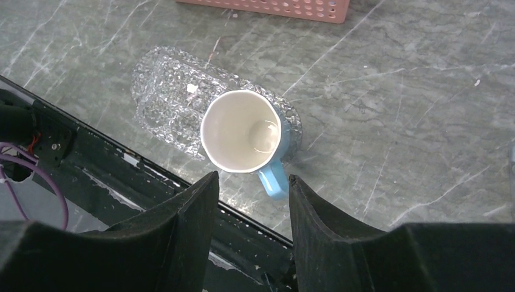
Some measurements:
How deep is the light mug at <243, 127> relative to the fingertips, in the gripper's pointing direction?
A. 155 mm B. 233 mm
A
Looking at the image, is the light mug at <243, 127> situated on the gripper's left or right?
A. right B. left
B
